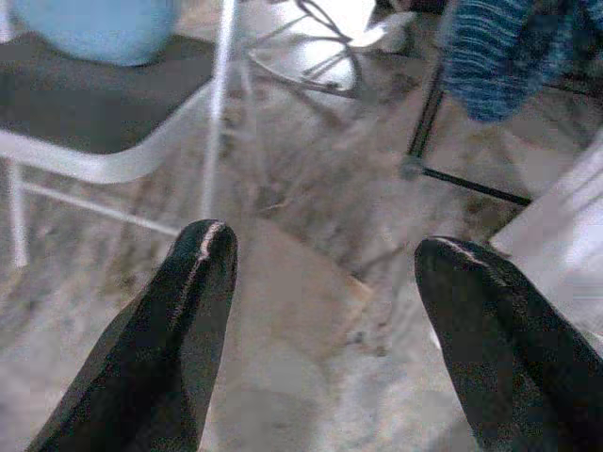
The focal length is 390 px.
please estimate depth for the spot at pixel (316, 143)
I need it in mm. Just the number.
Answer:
1155
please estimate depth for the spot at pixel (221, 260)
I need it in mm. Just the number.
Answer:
83
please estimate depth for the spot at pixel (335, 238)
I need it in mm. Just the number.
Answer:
938
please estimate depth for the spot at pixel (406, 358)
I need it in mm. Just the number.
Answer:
777
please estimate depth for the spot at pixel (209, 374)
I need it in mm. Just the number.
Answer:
79
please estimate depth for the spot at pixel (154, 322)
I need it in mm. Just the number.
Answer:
61
